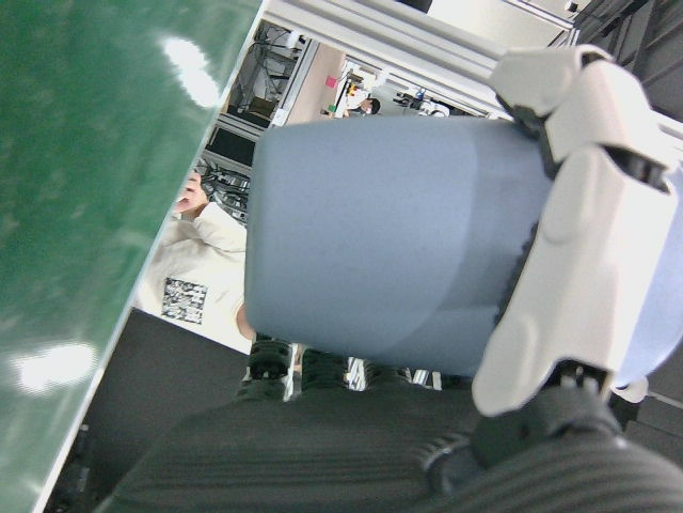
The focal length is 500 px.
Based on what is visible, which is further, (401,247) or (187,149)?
(187,149)

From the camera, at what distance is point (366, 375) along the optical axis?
153mm

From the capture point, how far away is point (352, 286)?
106 millimetres

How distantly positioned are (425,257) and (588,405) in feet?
0.131

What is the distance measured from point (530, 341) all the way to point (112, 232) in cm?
23.9

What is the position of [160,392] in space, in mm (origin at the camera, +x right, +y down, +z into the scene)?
(-226, 164, 612)

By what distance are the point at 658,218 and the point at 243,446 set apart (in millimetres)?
85

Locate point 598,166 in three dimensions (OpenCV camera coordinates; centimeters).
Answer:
(4.2, -1.5, 8.1)

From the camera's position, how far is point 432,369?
0.123 meters

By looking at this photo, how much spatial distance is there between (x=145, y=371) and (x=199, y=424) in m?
0.554

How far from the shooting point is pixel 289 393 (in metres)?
0.184

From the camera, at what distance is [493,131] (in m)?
0.108

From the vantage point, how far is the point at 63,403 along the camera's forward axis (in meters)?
0.262

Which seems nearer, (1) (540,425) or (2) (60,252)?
(1) (540,425)

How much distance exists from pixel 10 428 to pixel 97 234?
0.105 m

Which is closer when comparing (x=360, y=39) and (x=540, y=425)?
(x=540, y=425)

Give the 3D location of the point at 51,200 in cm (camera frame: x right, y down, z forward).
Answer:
(-15.2, -3.1, 25.7)

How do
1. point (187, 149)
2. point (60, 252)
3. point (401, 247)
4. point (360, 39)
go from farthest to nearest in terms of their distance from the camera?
1. point (360, 39)
2. point (187, 149)
3. point (60, 252)
4. point (401, 247)

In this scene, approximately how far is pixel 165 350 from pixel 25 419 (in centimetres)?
35.8

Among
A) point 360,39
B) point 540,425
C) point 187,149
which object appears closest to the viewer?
point 540,425

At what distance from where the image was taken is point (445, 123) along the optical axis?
11.3 cm

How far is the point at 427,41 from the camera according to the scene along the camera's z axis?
52.3 cm

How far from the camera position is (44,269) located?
254 mm
